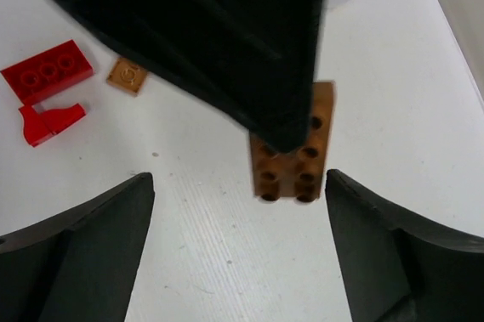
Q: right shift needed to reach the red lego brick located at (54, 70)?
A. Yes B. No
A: B.
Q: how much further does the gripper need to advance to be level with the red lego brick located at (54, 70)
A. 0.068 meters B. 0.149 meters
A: B.
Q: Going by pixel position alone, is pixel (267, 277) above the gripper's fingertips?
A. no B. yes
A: A.
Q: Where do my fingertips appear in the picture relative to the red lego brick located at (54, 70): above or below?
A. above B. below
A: B.
